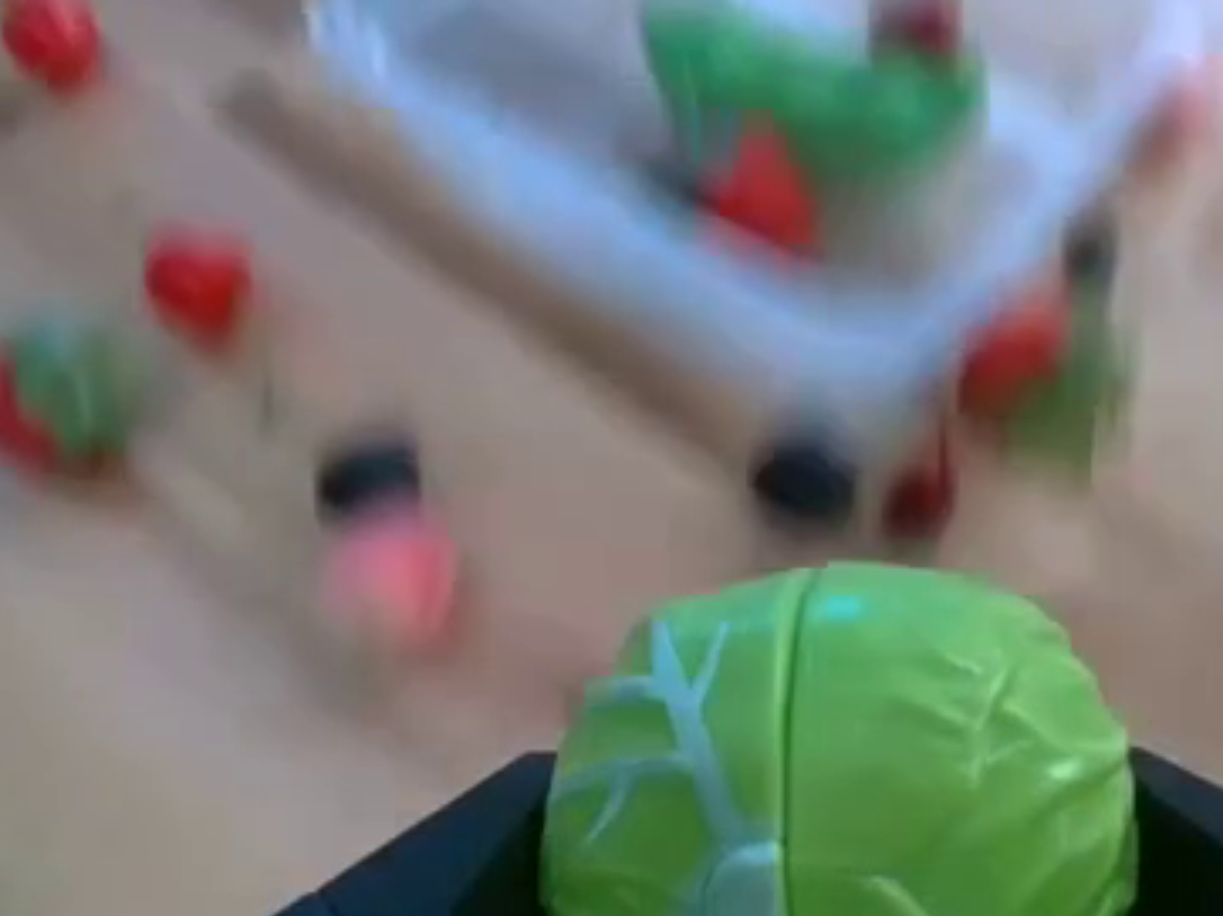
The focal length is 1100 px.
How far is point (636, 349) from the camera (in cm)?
28.2
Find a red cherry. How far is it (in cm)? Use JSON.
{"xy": [55, 69], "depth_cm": 31.2}
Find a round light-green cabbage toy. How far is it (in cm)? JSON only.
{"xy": [836, 856], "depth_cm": 7.9}
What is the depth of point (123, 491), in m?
0.272
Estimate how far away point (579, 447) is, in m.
0.272
